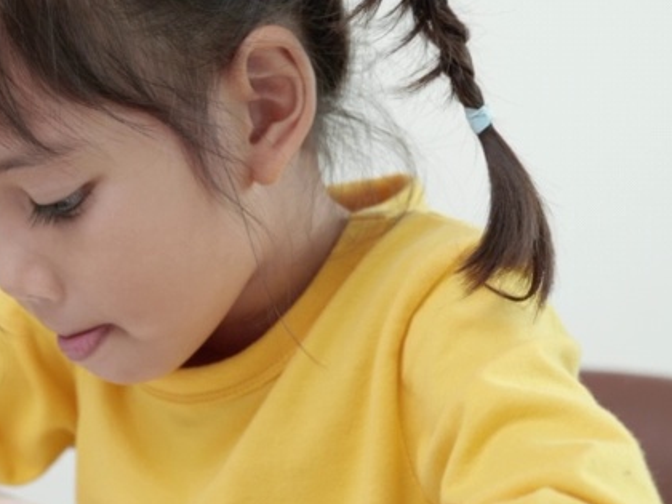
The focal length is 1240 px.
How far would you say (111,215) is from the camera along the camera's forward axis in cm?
62

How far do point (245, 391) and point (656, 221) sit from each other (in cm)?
130

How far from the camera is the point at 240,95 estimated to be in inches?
26.1

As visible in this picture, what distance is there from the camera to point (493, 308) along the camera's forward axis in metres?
0.61

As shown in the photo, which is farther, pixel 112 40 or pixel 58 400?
pixel 58 400

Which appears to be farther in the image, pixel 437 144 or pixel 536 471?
pixel 437 144

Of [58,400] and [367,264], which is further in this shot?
[58,400]

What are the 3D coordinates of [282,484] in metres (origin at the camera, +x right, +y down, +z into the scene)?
(-0.03, 0.13, 0.71)

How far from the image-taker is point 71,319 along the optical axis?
0.64 metres

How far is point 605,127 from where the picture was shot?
6.17 ft

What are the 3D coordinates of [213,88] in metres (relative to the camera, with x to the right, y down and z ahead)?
(-0.06, -0.09, 0.65)

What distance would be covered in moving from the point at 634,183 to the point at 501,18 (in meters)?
0.32

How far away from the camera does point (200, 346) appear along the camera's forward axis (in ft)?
2.41

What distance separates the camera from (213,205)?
655mm

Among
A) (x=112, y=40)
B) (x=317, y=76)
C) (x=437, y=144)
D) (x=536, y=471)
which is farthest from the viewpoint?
(x=437, y=144)

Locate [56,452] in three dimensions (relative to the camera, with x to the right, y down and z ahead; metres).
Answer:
(-0.20, 0.14, 0.86)

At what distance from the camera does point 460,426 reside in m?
0.57

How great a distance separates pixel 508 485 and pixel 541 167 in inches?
54.4

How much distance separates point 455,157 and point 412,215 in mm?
1001

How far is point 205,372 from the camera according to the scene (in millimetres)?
740

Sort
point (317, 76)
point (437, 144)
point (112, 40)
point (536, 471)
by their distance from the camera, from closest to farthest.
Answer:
point (536, 471), point (112, 40), point (317, 76), point (437, 144)

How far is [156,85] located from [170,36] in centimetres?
3

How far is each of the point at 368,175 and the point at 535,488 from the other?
14.2 inches
